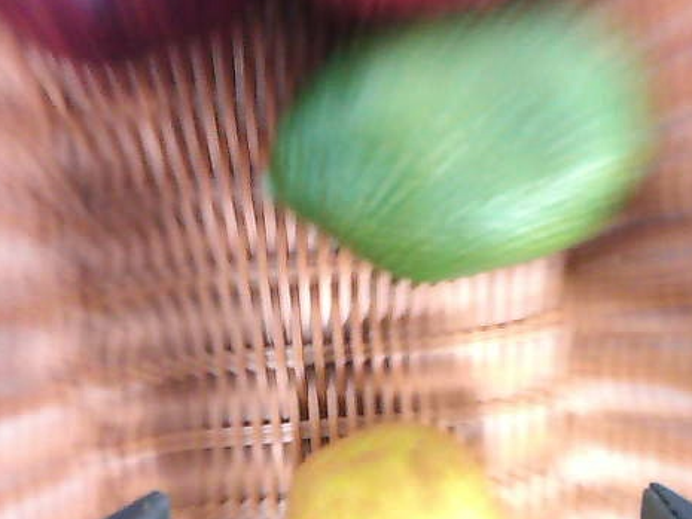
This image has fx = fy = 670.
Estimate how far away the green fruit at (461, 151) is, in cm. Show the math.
Actual span ≈ 5.9 cm
Edge pixels: (432, 22), (489, 270)
Apparent span = √((489 − 432)² + (270 − 22)²) = 254 px
Distance from the camera = focal length × actual span / apparent span = 670 × 5.9 / 254 = 15.6 cm
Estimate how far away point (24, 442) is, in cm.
17.3
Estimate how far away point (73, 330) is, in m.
0.190
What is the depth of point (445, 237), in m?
0.163
